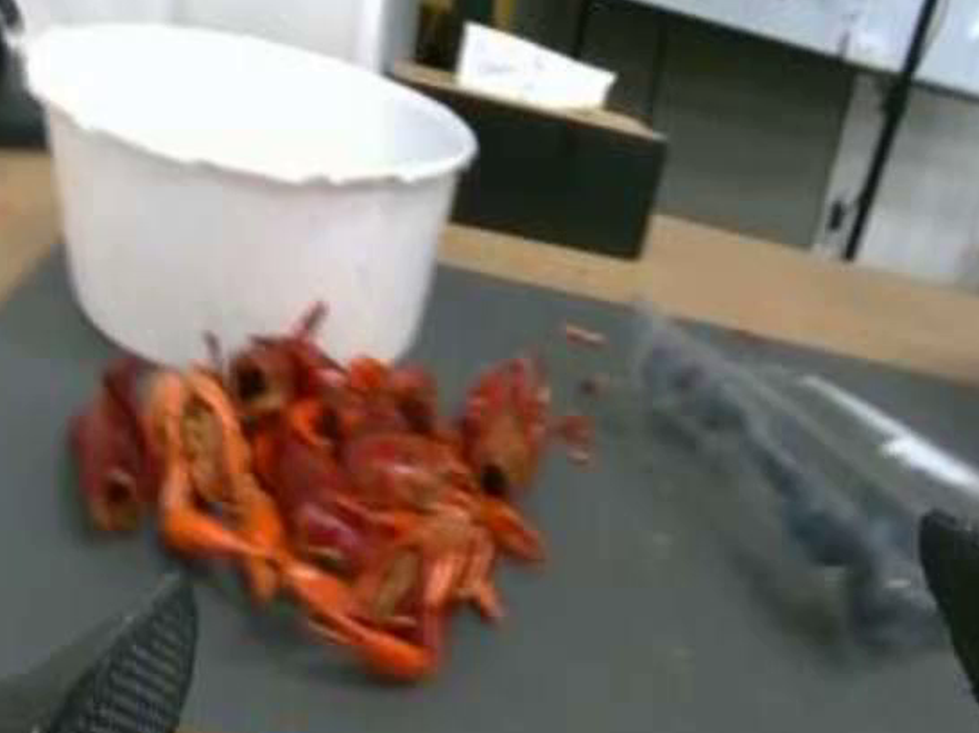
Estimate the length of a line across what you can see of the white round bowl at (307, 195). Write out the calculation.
Physical size ≈ 19.2 cm
Endpoints: (60, 195), (450, 195)
Size in pixels = 450 - 60 = 390 px
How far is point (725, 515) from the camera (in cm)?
43.9
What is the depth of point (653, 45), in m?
2.71
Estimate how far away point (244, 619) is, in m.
0.31
